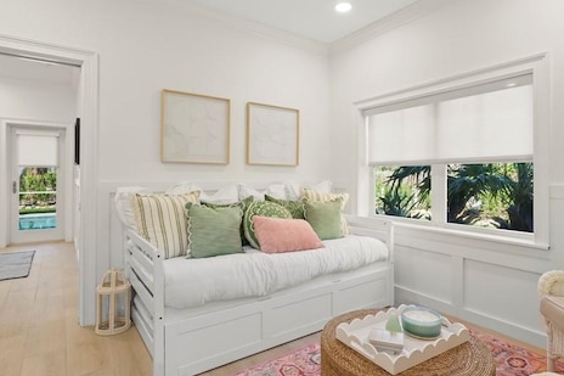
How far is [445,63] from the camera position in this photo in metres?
2.76

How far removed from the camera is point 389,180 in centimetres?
345

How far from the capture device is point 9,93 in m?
5.15

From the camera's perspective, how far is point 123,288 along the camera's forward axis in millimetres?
2454

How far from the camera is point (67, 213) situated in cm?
580

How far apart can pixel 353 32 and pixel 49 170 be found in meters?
5.51

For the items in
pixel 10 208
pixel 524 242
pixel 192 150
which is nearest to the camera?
pixel 524 242

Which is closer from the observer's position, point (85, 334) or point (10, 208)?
point (85, 334)

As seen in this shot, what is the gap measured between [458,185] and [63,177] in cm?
612

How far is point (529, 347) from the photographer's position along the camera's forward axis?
227 centimetres

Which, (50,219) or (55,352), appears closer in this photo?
(55,352)

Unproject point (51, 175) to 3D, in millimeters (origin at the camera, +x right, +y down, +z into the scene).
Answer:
(-4003, -218, 5843)

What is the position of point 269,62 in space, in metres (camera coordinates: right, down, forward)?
(-0.13, -1.29, 3.42)

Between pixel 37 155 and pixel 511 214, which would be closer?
pixel 511 214

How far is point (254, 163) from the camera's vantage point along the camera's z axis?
3349mm

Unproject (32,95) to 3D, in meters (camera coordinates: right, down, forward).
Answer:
(-3.96, -1.47, 5.31)

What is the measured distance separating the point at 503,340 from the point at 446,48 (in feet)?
7.45

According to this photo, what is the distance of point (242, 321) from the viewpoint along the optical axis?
2100 millimetres

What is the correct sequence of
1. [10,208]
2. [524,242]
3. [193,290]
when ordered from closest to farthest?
[193,290] < [524,242] < [10,208]

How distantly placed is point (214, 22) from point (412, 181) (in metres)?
2.40

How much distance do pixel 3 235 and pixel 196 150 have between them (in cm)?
421

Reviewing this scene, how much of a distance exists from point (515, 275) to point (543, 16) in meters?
1.78

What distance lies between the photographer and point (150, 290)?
2011 mm
